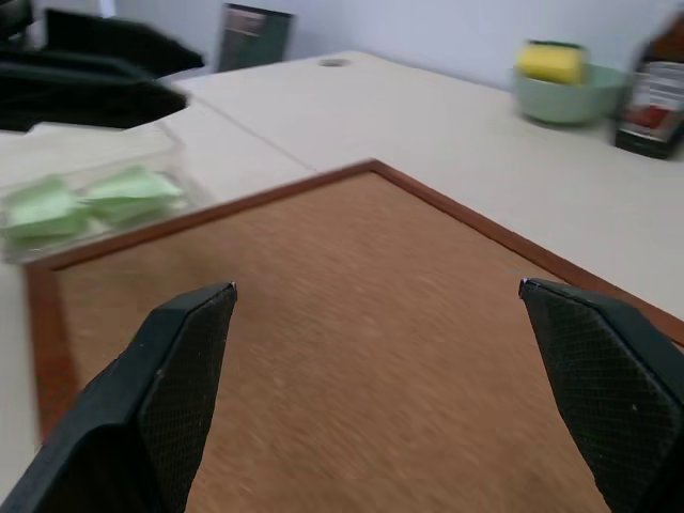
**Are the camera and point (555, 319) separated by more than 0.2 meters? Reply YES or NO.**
NO

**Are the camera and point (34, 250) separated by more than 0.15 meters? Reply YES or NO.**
YES

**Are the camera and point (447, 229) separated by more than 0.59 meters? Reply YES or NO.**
NO

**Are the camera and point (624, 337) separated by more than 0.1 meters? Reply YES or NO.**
NO

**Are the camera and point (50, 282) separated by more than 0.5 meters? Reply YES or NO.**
NO

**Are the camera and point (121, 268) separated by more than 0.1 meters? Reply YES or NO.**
YES

